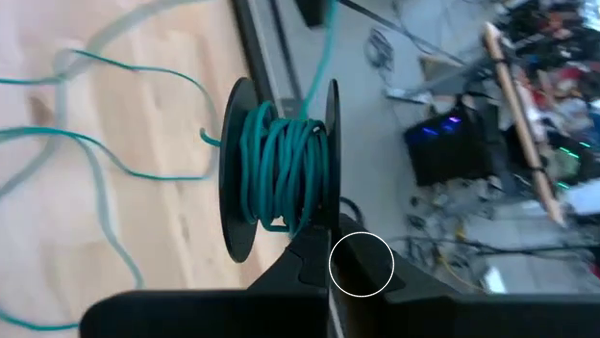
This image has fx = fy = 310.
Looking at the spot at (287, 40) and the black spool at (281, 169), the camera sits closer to the black spool at (281, 169).
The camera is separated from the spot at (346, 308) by 8.2 cm.
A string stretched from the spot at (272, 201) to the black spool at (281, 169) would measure 1.3 cm.
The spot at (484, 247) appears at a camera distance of 258.3 cm.
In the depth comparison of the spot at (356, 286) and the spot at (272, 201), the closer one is the spot at (356, 286).
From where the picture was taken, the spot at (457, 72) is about 232.7 cm away.
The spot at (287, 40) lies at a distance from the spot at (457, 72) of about 138.5 cm.
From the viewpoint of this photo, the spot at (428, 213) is 233.1 cm away.
